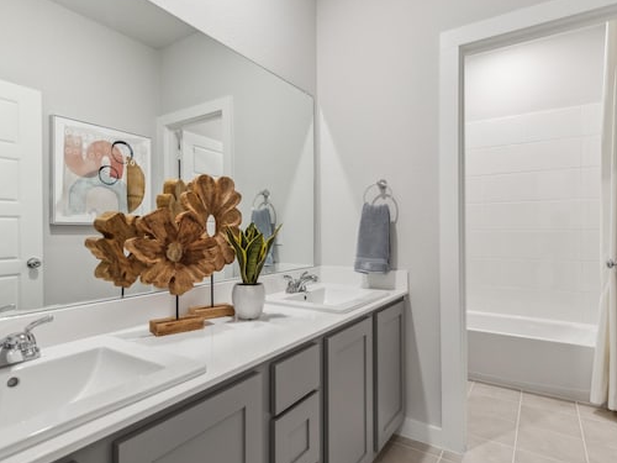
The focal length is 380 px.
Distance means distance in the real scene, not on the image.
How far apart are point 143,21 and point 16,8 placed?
0.41 m

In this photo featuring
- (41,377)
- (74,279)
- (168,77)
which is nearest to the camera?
(41,377)

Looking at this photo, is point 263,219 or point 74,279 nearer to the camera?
point 74,279

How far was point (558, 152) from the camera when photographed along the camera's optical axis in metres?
3.00

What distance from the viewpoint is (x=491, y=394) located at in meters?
2.54

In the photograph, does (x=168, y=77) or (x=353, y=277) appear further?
(x=353, y=277)

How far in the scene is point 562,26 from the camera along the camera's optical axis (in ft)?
5.56

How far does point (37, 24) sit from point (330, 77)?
1.57 meters

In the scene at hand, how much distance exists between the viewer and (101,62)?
46.5 inches

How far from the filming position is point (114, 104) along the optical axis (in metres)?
1.21

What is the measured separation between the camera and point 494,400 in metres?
2.45

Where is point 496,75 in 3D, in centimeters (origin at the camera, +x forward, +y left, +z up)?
(322, -156, 130)

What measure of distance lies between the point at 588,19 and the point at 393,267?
1366 millimetres

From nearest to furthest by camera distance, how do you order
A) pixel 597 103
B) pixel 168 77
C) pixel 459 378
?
1. pixel 168 77
2. pixel 459 378
3. pixel 597 103

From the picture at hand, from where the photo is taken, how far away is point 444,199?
189 cm

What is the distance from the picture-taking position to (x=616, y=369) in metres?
2.18

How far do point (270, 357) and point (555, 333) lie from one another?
2.80 meters

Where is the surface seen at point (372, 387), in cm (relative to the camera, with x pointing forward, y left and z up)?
(163, -27, -66)

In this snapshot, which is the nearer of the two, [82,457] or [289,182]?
[82,457]

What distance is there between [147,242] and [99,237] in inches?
7.3

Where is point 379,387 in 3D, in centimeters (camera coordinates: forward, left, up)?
(169, -31, -69)

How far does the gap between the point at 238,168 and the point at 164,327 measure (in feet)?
2.76

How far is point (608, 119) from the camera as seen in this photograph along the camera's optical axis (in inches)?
89.7
